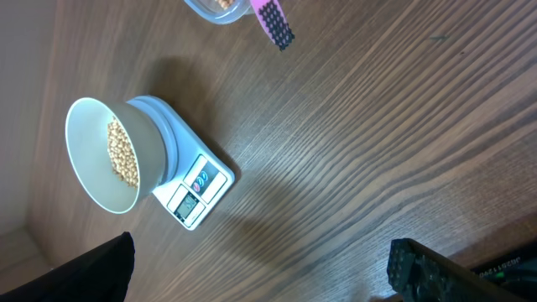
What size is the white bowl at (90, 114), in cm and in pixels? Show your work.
Physical size ≈ 15.9 cm
Edges: (77, 101), (148, 195)
Apparent size = √((148 − 77)² + (195 − 101)²) = 118 px
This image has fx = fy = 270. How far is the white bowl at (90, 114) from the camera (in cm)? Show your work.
Depth = focal length × physical size ÷ apparent size = 270 × 15.9 ÷ 118 = 36.4 cm
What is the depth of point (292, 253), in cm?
38.3
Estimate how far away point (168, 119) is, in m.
0.401
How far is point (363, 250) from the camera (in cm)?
32.7
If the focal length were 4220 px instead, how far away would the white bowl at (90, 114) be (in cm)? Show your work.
Depth = focal length × physical size ÷ apparent size = 4220 × 15.9 ÷ 118 = 568.6 cm
